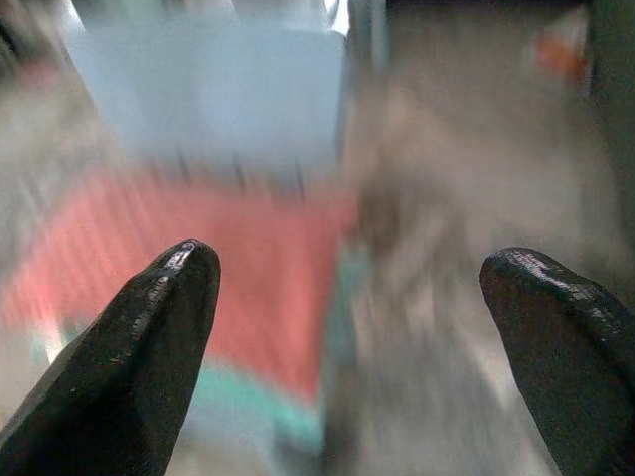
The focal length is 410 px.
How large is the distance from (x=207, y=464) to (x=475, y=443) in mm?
502

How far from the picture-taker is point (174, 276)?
7.8 centimetres

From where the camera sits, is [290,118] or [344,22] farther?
[290,118]

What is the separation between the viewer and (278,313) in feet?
1.413

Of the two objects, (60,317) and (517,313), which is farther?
(60,317)

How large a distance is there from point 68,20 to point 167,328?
60.7cm

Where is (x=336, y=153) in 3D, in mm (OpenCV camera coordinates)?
(23, -105, 512)

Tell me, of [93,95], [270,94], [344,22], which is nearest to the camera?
[344,22]

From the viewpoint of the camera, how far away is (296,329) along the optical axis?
0.426 m

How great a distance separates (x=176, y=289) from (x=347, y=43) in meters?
0.420

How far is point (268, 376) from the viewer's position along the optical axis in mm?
431

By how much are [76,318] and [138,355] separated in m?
0.520

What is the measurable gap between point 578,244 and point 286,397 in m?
0.844

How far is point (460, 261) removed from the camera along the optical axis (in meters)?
0.981

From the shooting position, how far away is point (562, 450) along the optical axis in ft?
0.246

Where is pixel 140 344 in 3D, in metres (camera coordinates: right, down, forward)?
(-0.027, 0.016, 0.062)

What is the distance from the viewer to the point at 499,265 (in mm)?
96

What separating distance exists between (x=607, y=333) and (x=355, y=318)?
0.877m

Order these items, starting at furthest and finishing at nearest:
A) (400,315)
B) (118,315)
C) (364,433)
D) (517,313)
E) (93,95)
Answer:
1. (400,315)
2. (364,433)
3. (93,95)
4. (517,313)
5. (118,315)

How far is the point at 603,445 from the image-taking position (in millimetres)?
64

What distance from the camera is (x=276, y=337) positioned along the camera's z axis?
42.6cm

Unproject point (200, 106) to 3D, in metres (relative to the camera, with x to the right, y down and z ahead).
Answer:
(-0.152, -0.171, 0.532)

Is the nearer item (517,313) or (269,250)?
(517,313)
